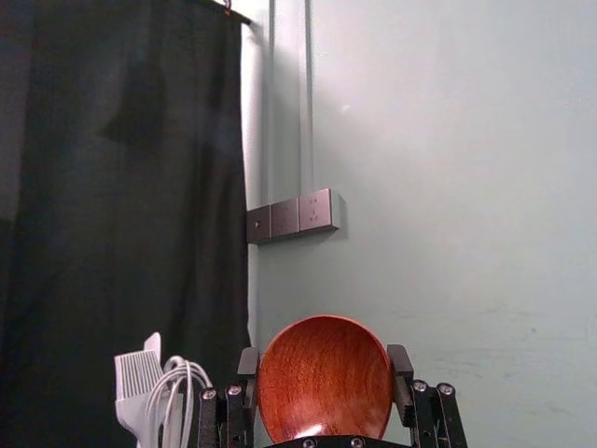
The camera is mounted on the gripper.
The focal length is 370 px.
please estimate depth for the surface at (x=525, y=19)
In cm, please. Just the number.
Answer:
66.4
Please report the distance between the lens and the surface at (x=287, y=177). In cm, please. Just the number.
Answer:
95.5
When you look at this photo, can you tell me which of the two, the surface at (x=236, y=365) or the surface at (x=20, y=160), is positioned farther away from the camera that took it?
Answer:
surface at (x=236, y=365)
If I drew a straight line from the surface at (x=331, y=193) to the surface at (x=287, y=177), how long would it be, in cm? Just the number.
Answer:
17.9
